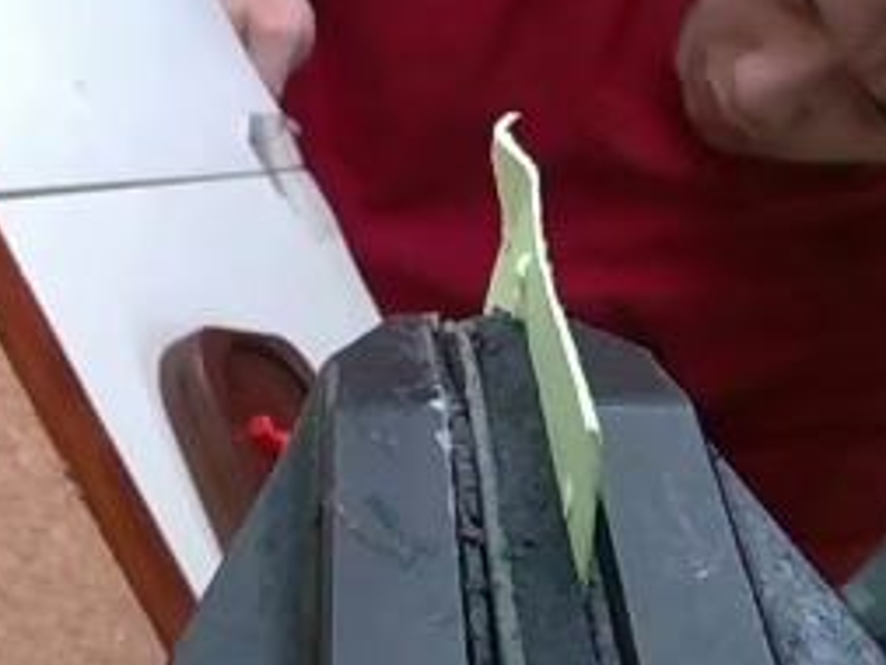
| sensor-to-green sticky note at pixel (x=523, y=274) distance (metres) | 0.091 |
